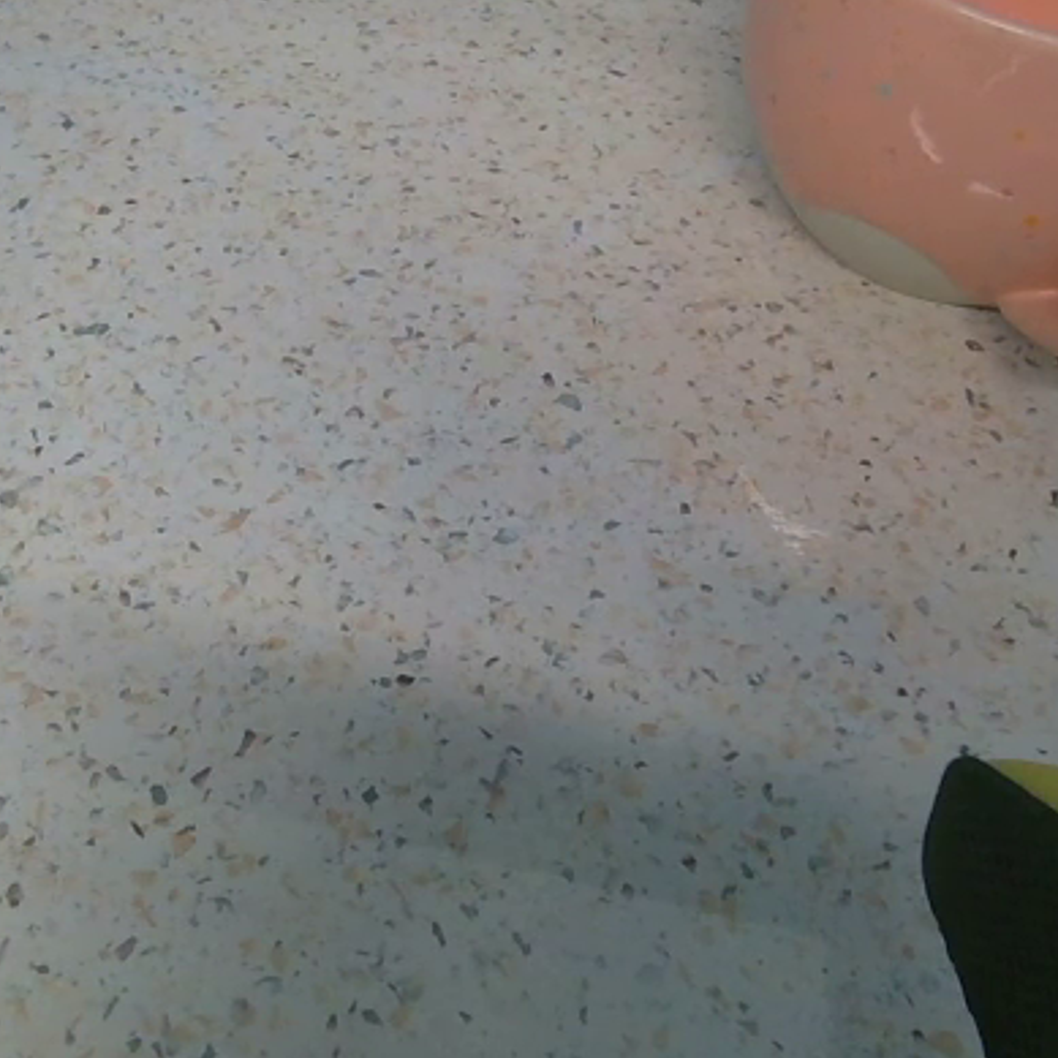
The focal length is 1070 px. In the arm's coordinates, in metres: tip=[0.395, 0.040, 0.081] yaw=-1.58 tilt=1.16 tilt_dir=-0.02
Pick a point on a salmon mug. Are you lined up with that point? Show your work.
Salmon mug: at (991, 31)
Spot straight below the gripper: (395, 1000)
Error right in the image ≈ 0.092 m
Error up in the image ≈ 0.121 m
Image right, in the arm's axes = (cos(yaw), sin(yaw)) = (cos(-1.58), sin(-1.58)) = (-0.009, -1.000)
Image up, in the arm's axes = (-sin(yaw), cos(yaw)) = (1.000, -0.009)
Move = error right · image right + error up · image up = 0.092 · (-0.009, -1.000) + 0.121 · (1.000, -0.009) = (0.120, -0.093) m
Goal = tip + move = (0.395, 0.040) + (0.120, -0.093) = (0.515, -0.053) m
Length of the move = √(0.120² + (-0.093)²) = 0.152 m
Lined up (within 0.02 m)? 0.152 ≥ 0.02, so no
